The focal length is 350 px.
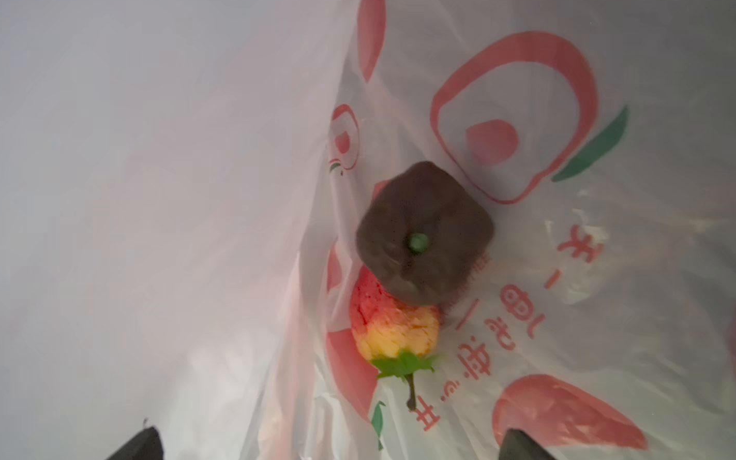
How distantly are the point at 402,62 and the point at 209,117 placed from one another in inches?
8.90

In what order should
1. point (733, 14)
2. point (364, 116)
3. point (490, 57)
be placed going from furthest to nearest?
point (364, 116) > point (490, 57) > point (733, 14)

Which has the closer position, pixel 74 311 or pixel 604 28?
pixel 604 28

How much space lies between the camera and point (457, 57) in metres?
0.178

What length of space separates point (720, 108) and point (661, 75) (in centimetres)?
1.8

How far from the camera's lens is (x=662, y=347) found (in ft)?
0.425

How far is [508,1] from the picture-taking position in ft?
0.520

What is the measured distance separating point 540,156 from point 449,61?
0.064 meters

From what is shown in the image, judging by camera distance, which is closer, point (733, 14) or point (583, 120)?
point (733, 14)

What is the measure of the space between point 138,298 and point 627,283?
0.412 metres

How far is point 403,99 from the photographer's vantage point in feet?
0.673

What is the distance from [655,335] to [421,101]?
0.450 ft

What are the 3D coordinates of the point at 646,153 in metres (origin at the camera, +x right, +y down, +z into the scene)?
(0.090, -0.023, 0.129)

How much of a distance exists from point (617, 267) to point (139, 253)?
40.0cm

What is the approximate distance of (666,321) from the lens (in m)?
0.128

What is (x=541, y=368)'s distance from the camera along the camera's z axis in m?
0.160

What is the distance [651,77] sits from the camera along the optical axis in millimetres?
127

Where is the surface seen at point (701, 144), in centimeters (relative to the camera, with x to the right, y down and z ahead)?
(9.9, -2.3, 11.9)

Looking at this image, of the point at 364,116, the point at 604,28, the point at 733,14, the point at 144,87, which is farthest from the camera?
the point at 144,87

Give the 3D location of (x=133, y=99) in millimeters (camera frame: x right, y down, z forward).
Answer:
(-248, -128, 347)

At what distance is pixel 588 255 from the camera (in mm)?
143

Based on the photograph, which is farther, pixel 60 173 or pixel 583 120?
pixel 60 173

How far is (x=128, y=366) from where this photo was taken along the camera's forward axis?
1.166ft
